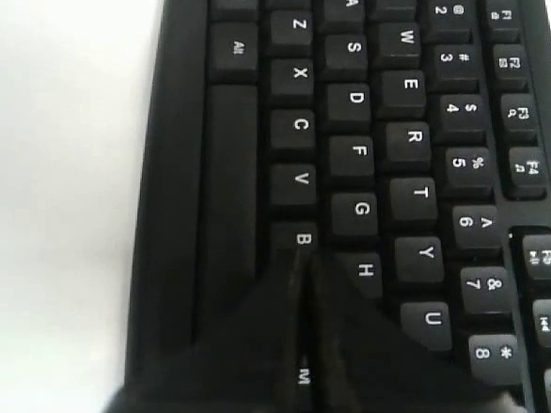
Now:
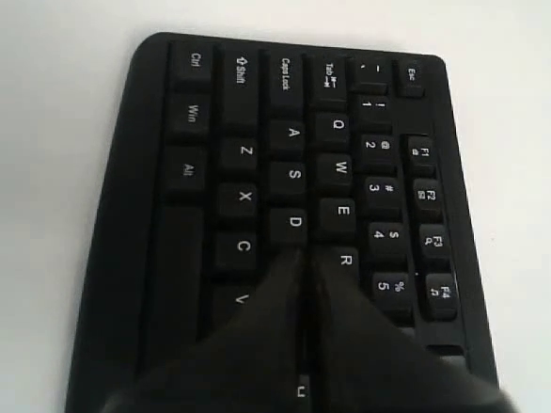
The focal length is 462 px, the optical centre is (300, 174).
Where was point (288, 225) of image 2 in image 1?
[349, 101]
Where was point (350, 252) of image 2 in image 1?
[420, 127]
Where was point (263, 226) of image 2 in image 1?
[322, 104]
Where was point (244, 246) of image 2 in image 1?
[302, 124]
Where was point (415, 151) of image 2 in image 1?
[494, 15]
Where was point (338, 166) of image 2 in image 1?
[403, 36]
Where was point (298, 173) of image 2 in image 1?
[358, 46]
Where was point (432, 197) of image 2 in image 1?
[517, 64]
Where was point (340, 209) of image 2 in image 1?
[408, 82]
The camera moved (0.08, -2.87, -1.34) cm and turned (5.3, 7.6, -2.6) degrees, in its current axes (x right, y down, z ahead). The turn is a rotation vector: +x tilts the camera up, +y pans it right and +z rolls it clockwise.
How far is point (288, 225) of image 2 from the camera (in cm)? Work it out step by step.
Match in image 1: (349, 101)
Lens distortion: small
Corrected for the turn = (349, 101) rotated by (-5.3, -7.6, 2.6) degrees = (290, 145)
Disparity in y = 145 - 225 = -80 px
Pixels from centre = 145 - 174 = -29 px
Depth = (focal length × move down - pixels from centre × move ahead) / disparity = (462 × (-2.87) - (-29) × (-1.34)) / (-80) = (-1325.94 - 38.86) / (-80) = -1364.8 / (-80) = 17.1 cm
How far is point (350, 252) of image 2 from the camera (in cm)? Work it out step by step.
Match in image 1: (420, 127)
Lens distortion: small
Corrected for the turn = (420, 127) rotated by (-5.3, -7.6, 2.6) degrees = (357, 175)
Disparity in y = 175 - 252 = -77 px
Pixels from centre = 175 - 174 = 1 px
Depth = (focal length × move down - pixels from centre × move ahead) / disparity = (462 × (-2.87) - 1 × (-1.34)) / (-77) = (-1325.94 - (-1.34)) / (-77) = -1324.6 / (-77) = 17.2 cm
